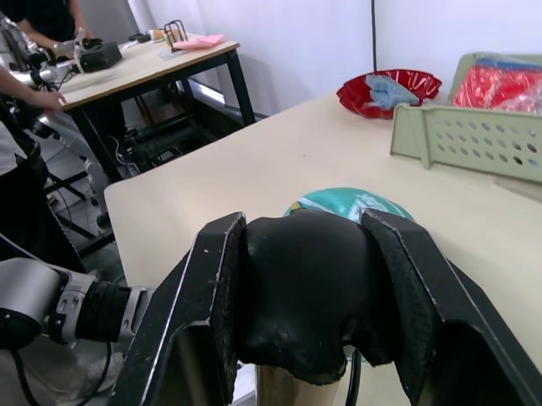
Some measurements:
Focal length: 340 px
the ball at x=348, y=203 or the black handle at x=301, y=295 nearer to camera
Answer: the black handle
